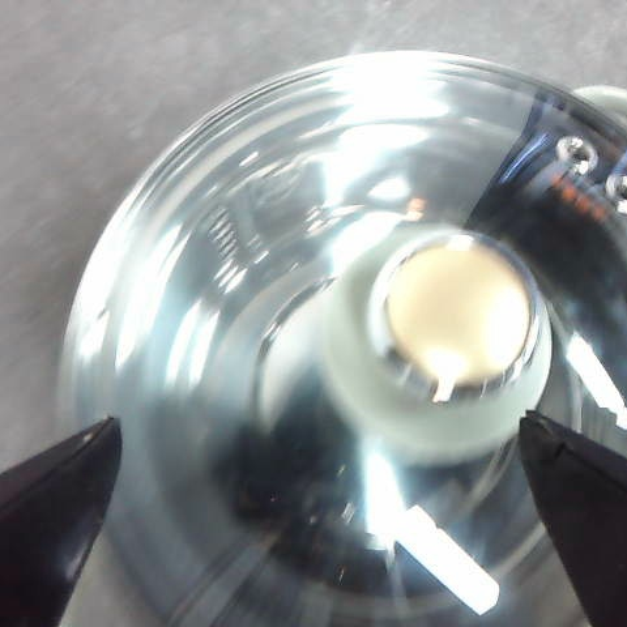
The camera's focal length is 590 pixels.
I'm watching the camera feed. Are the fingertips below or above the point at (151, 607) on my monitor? above
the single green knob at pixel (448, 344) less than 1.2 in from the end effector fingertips no
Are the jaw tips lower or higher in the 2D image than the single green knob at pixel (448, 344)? lower
